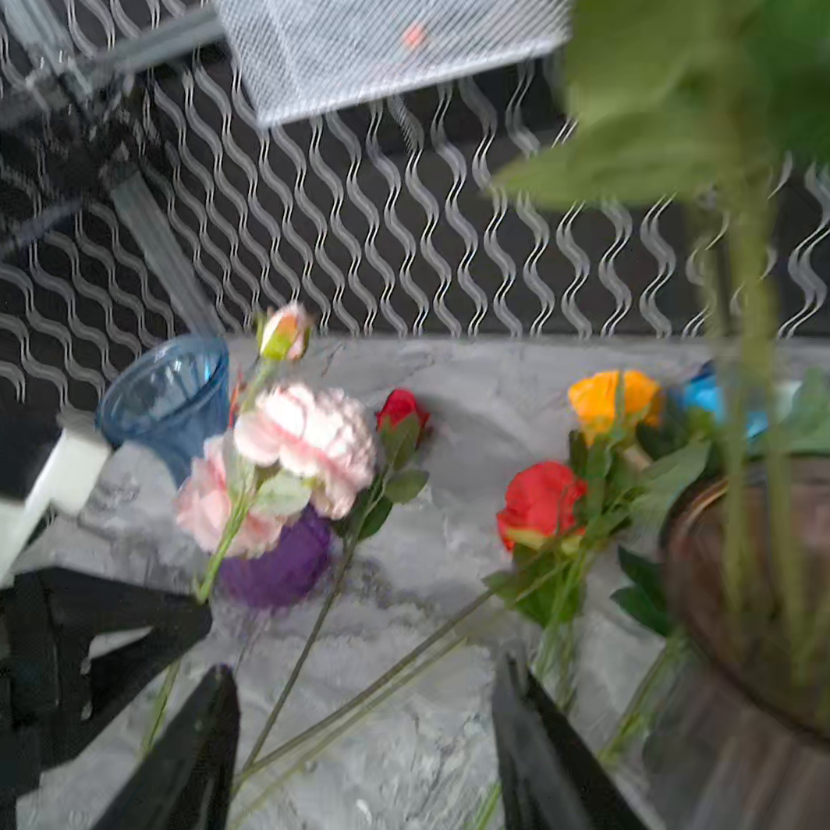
At a constant speed, which of the red rose at (544, 491) or the pink bloom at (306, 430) would the camera reach sooner if heading straight for it?

the pink bloom

Would moving the gripper rightward in the image take it from the pink bloom toward the red rose at (544, 491)?

yes

Counting the pink bloom and the red rose at (544, 491), how many lie further left in the image than the red rose at (544, 491): none or one?

one

